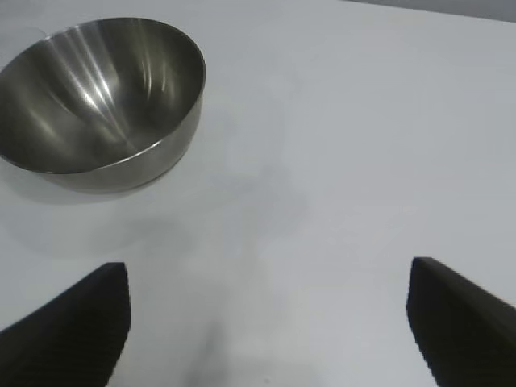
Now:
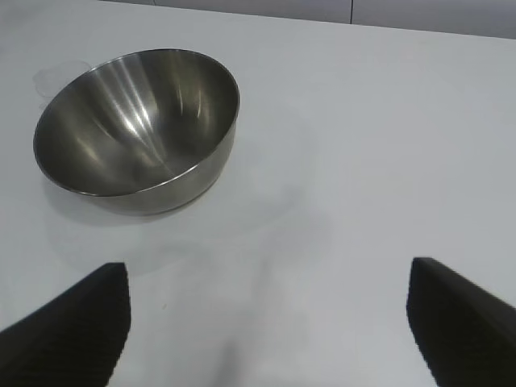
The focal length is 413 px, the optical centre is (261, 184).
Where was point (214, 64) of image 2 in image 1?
[178, 35]
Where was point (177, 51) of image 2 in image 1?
[139, 20]
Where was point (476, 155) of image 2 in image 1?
[441, 131]
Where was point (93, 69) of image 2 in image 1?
[48, 38]
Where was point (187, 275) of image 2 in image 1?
[153, 254]
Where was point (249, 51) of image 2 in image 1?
[215, 22]
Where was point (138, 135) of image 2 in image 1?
[98, 109]
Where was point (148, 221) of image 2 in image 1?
[111, 199]
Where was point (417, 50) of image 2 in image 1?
[385, 25]
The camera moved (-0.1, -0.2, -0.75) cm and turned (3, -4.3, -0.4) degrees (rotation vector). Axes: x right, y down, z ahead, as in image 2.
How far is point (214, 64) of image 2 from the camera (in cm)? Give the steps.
In image 1: (178, 35)
Lens distortion: small
With the camera's turn undone = (178, 35) rotated by (-3, 4.3, 0.4) degrees = (212, 60)
Disparity in y = 60 − 64 = -4 px, too small to triangulate
Depth by eye ≈ 46.1 cm
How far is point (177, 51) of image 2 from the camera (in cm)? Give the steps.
In image 1: (139, 20)
Lens distortion: small
With the camera's turn undone = (139, 20) rotated by (-3, 4.3, 0.4) degrees = (175, 47)
Disparity in y = 47 − 51 = -4 px, too small to triangulate
Depth by eye ≈ 47.7 cm
